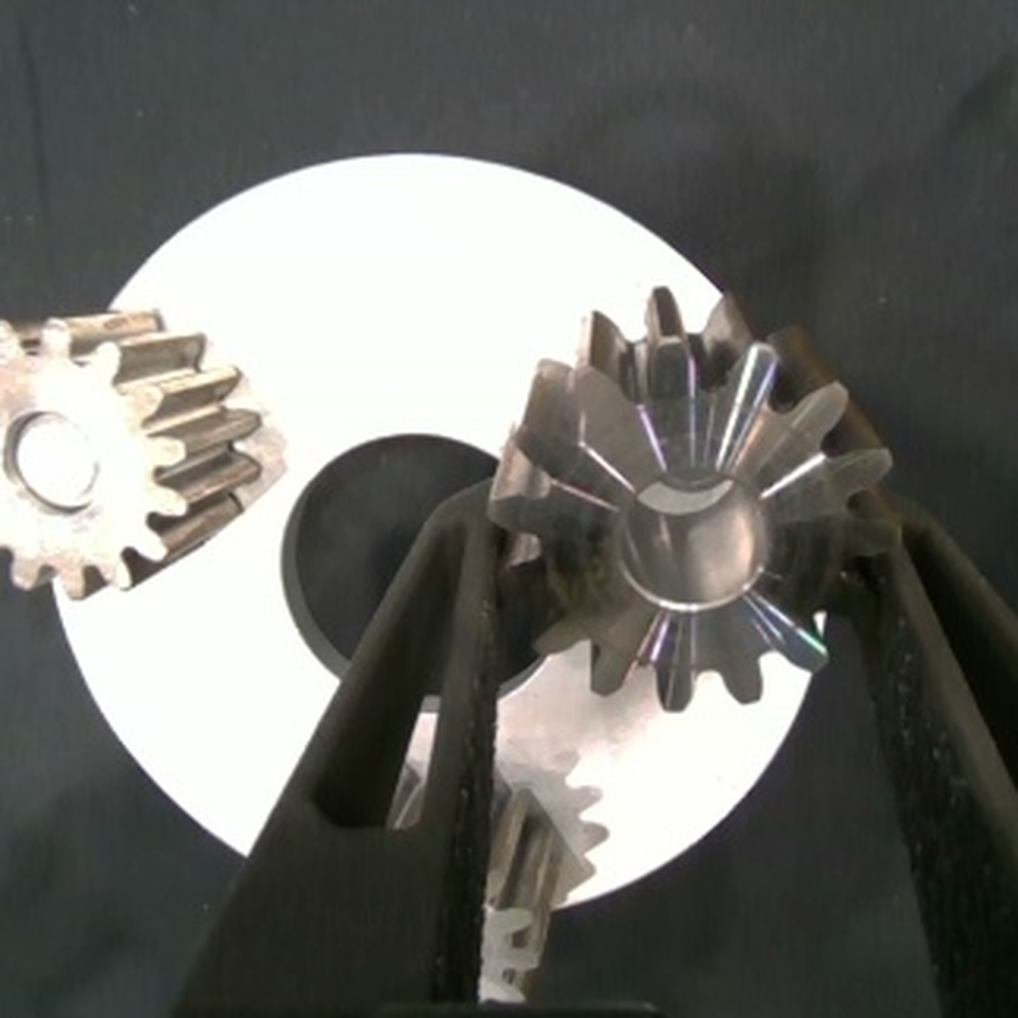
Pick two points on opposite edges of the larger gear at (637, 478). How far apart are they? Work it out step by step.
Real span: about 3.7 cm
Edge pixels: (528, 399), (818, 609)
Span in the image = sqrt((818 - 528)^2 + (609 - 399)^2) = 358 px
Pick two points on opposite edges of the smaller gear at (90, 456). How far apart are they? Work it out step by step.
Real span: about 4.0 cm
Edge pixels: (79, 318), (101, 584)
Span in the image = sqrt((101 - 79)^2 + (584 - 318)^2) = 267 px
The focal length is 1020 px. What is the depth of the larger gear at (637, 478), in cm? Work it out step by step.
Distance = focal length * real span / span in the image = 1020 * 3.7 / 358 = 10.5 cm
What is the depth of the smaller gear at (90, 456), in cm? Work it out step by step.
Distance = focal length * real span / span in the image = 1020 * 4.0 / 267 = 15.3 cm
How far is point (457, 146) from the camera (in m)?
0.17
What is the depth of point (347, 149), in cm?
16.9
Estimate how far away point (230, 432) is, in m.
0.17
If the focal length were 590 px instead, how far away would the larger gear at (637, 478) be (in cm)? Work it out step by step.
Distance = focal length * real span / span in the image = 590 * 3.7 / 358 = 6.1 cm
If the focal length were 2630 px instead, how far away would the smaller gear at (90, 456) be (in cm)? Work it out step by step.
Distance = focal length * real span / span in the image = 2630 * 4.0 / 267 = 39.4 cm
